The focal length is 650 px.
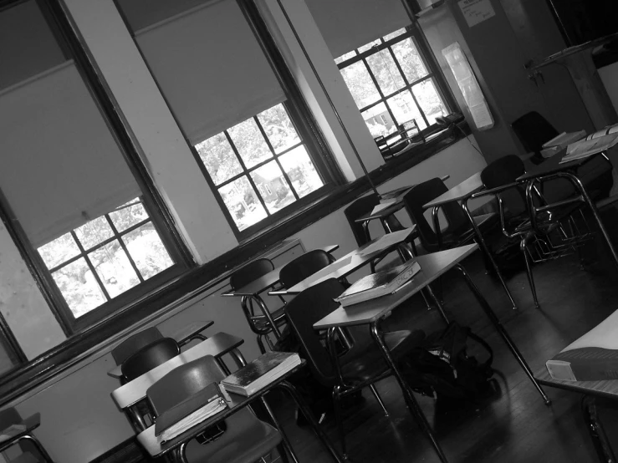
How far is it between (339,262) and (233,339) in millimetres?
861

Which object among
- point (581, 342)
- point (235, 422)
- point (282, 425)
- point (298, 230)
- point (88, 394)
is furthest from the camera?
point (298, 230)

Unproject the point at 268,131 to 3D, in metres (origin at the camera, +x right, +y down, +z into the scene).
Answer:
(-0.39, -0.97, 6.33)

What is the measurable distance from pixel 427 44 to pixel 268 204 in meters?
2.59

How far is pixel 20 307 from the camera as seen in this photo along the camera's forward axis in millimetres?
5141

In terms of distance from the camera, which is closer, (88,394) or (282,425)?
(282,425)

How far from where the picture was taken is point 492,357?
11.2ft

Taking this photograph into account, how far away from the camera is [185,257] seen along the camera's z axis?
228 inches

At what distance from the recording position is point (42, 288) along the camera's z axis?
526 cm

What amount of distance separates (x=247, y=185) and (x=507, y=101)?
2.68 m

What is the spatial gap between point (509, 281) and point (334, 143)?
2392 millimetres

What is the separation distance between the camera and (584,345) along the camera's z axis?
140 cm

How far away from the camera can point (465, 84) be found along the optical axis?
664 centimetres

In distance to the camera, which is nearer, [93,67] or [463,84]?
[93,67]

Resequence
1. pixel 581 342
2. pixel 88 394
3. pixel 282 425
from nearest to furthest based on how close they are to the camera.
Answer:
pixel 581 342 < pixel 282 425 < pixel 88 394

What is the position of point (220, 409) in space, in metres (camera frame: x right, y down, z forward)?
(-0.33, 0.67, 2.45)

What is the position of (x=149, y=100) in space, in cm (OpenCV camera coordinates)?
(-140, -115, 571)

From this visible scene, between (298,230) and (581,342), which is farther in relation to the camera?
(298,230)

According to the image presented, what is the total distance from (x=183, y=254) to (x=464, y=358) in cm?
315

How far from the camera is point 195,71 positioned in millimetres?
6023

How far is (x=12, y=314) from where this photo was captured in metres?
5.11

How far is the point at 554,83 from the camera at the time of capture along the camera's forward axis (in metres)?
6.55

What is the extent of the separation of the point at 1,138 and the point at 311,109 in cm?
285
